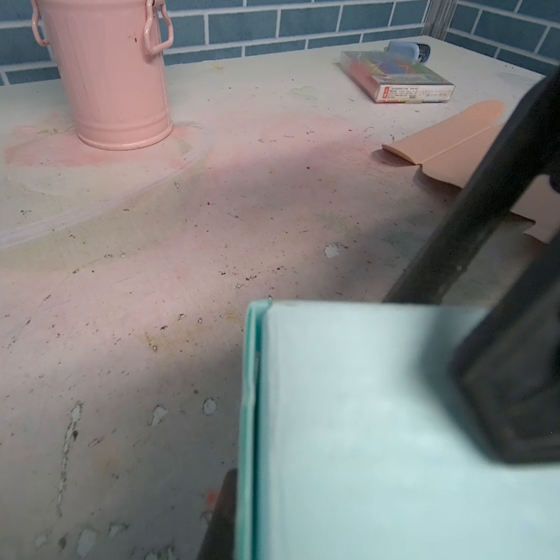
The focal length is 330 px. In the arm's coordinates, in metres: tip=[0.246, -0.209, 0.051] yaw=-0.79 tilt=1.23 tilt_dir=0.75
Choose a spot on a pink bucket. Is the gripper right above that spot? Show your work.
Pink bucket: at (97, 8)
Spot straight below the gripper: (248, 484)
Offset right in the picture ≈ -0.110 m
Offset up in the picture ≈ 0.278 m
Picture right, in the arm's axes = (cos(yaw), sin(yaw)) = (cos(-0.79), sin(-0.79)) = (0.704, -0.710)
Picture up, in the arm's axes = (-sin(yaw), cos(yaw)) = (0.710, 0.704)
Move = offset right · picture right + offset up · picture up = -0.110 · (0.704, -0.710) + 0.278 · (0.710, 0.704) = (0.120, 0.274) m
Target = tip + move = (0.246, -0.209) + (0.120, 0.274) = (0.366, 0.065) m
Distance to move = √(0.120² + 0.274²) = 0.299 m
Lined up (within 0.02 m)? 0.299 ≥ 0.02, so no
